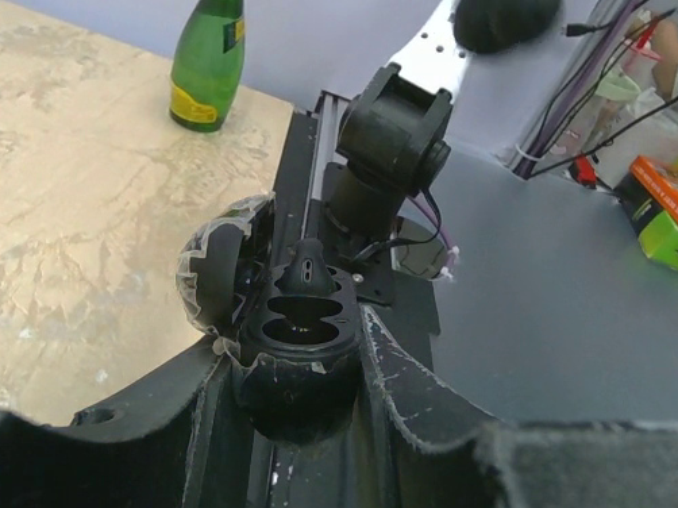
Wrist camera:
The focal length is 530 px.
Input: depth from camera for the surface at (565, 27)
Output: 64 centimetres
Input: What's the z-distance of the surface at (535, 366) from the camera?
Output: 45 centimetres
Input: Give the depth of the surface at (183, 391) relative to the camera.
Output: 9 centimetres
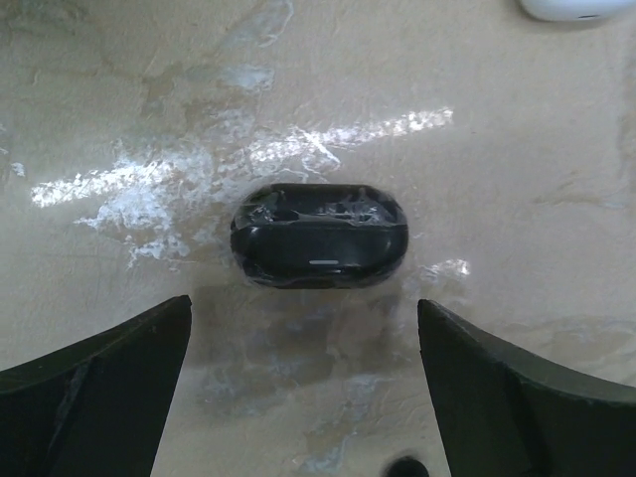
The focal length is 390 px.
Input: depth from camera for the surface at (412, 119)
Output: 16 centimetres
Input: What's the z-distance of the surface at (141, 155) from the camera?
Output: 15 centimetres
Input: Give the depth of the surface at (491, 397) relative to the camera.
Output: 8 centimetres
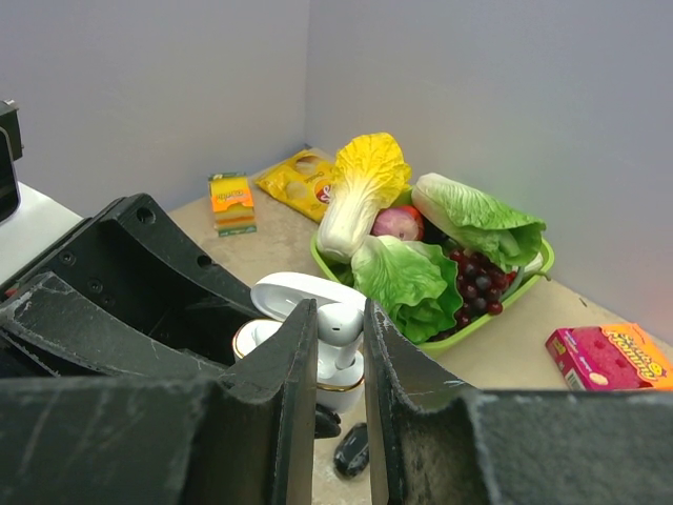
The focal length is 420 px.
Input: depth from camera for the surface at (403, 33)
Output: 71 centimetres
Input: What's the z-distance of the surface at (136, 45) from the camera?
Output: 62 centimetres
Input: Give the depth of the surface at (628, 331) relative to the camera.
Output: 61 centimetres
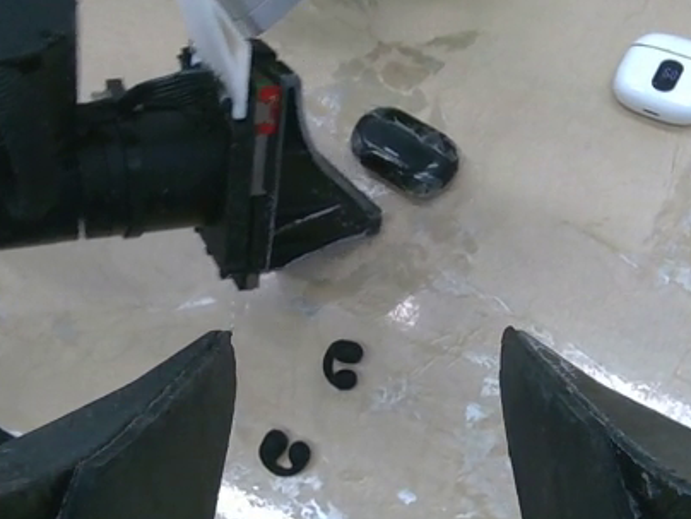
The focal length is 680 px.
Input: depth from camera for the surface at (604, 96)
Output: 37 centimetres
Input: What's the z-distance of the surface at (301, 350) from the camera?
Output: 38 centimetres
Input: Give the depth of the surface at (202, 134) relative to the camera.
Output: 28 centimetres
